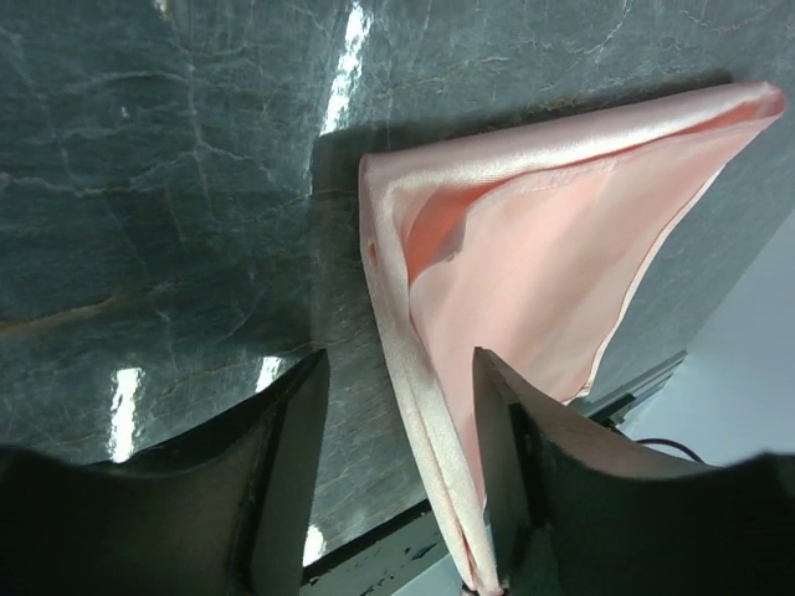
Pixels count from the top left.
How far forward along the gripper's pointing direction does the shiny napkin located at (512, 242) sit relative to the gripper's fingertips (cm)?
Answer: 4.9 cm
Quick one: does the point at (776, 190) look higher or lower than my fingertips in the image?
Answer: higher
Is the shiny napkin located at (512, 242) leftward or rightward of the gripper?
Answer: right
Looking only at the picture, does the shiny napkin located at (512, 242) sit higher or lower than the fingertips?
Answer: higher
